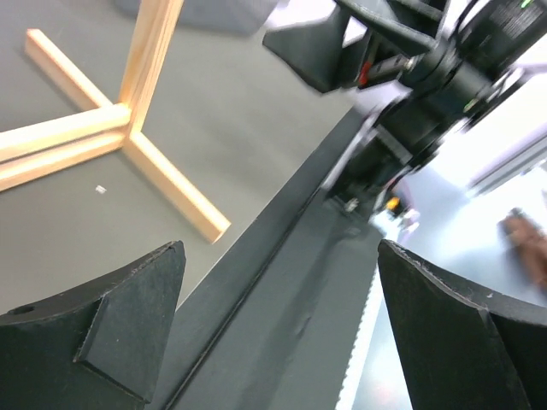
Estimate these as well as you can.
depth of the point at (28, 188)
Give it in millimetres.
254 mm

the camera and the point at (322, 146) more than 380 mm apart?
yep

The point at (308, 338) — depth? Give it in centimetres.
30.6 cm

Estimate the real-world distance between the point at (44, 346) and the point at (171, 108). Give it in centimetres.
36.9 cm

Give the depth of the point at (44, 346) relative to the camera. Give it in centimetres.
6.4 cm

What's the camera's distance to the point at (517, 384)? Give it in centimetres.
6.2 cm

